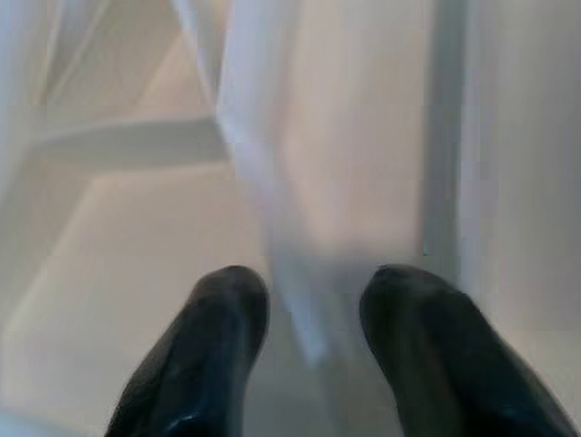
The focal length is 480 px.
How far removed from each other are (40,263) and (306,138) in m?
0.112

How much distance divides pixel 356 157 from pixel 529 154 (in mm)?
41

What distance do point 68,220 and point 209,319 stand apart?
0.121 m

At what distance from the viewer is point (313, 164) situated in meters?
0.132

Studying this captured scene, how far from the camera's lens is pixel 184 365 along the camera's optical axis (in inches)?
2.60

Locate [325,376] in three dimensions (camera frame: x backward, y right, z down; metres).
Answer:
(-0.105, 0.008, 0.035)

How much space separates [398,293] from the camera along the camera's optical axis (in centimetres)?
8.6

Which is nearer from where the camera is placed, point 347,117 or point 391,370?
point 391,370

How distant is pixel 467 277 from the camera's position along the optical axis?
10.7 centimetres

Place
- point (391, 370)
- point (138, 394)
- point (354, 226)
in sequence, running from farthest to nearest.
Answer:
point (354, 226), point (391, 370), point (138, 394)

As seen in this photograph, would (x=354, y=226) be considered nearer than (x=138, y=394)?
No

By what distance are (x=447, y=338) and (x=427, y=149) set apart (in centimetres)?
6.4

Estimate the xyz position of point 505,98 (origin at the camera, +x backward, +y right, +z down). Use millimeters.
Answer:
(-119, 53, -29)

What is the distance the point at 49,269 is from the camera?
17.3cm

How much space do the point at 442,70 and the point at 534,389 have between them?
9.0 centimetres

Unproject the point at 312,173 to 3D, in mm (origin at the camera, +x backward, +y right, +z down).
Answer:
(-131, 6, -12)

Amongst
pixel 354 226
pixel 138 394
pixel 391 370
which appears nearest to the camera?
pixel 138 394

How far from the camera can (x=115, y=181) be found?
0.167 metres

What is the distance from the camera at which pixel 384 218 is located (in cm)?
12.0

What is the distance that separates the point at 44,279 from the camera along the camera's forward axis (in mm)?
173

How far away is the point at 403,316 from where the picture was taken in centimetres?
8.1

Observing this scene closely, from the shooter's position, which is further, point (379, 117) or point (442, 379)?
point (379, 117)

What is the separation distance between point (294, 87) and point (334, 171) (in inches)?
1.20
